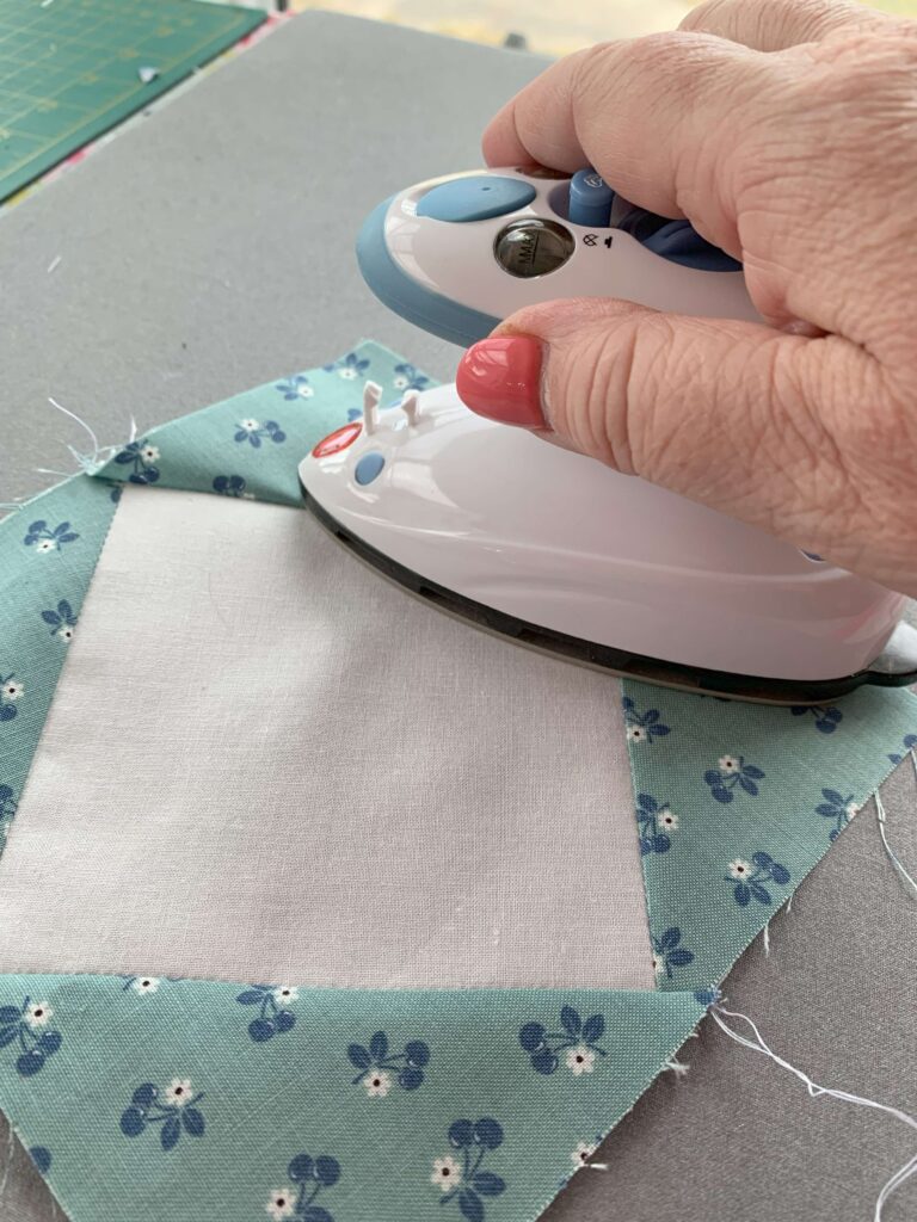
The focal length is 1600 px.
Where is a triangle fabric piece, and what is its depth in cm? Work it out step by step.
Location: (263, 429)
Edges: (104, 477), (419, 370)
Apparent span = √((419 − 104)² + (477 − 370)²) = 333 px
Actual span ≈ 6.4 cm
Depth = focal length × actual span / apparent span = 1600 × 6.4 / 333 = 30.8 cm
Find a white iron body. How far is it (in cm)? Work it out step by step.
Location: (500, 294)
Edges: (357, 250), (743, 283)
Apparent span = √((743 − 357)² + (283 − 250)²) = 387 px
Actual span ≈ 6.1 cm
Depth = focal length × actual span / apparent span = 1600 × 6.1 / 387 = 25.2 cm
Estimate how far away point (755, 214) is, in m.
0.213
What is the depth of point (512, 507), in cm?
27.1
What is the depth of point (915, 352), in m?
0.199
